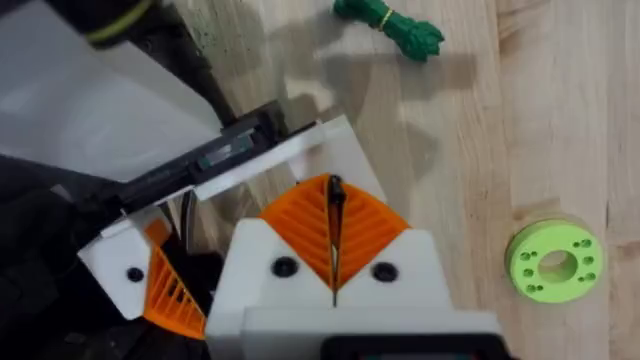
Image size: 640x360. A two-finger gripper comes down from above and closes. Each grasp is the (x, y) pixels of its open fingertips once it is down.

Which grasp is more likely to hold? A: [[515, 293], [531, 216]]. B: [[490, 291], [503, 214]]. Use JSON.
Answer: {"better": "A", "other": "slips"}

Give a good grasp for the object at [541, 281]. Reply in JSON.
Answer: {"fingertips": [[505, 289], [547, 257]]}

